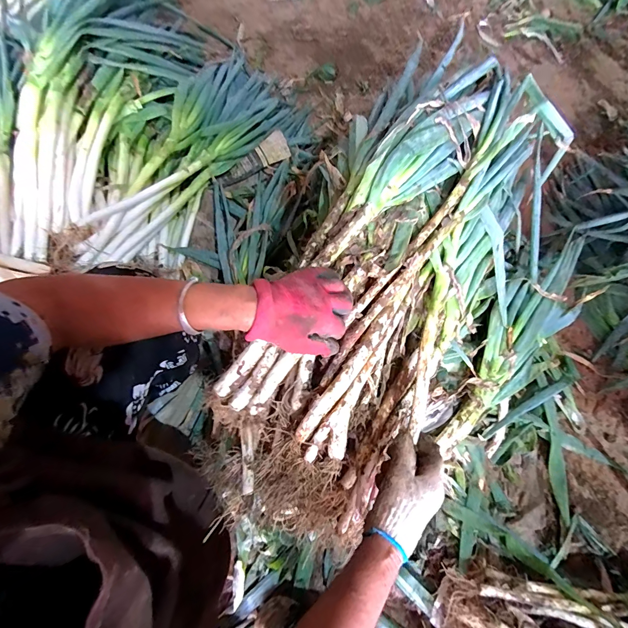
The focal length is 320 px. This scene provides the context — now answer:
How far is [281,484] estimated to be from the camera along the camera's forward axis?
0.436 m

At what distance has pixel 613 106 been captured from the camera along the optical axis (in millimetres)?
1183

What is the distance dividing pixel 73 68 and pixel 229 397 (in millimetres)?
814

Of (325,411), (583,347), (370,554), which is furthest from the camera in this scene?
(583,347)

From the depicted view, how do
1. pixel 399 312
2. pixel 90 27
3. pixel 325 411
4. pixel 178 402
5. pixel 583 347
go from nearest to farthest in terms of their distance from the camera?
pixel 325 411, pixel 399 312, pixel 178 402, pixel 90 27, pixel 583 347

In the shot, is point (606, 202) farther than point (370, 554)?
Yes

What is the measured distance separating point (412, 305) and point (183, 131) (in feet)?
2.310

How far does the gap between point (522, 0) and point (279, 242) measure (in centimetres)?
174.9

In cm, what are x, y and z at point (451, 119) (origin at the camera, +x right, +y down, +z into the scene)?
(22.8, -32.2, 53.7)

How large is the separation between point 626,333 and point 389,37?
1459 millimetres

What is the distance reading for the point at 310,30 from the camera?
134.0 centimetres

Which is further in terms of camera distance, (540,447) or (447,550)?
(540,447)

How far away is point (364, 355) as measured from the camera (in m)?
0.436

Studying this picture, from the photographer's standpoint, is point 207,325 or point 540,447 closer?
point 207,325

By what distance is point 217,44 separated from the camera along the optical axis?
1.250 m

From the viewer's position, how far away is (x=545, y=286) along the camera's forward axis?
722 millimetres

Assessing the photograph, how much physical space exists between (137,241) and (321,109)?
0.855 m

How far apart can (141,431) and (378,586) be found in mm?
450

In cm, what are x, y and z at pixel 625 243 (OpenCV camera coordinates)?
(79.4, -17.9, 82.6)

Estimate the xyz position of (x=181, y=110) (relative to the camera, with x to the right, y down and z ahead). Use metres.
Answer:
(-0.327, -0.506, 0.804)

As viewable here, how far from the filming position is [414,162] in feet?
1.651

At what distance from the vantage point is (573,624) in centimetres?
54.4

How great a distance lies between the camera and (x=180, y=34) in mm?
921
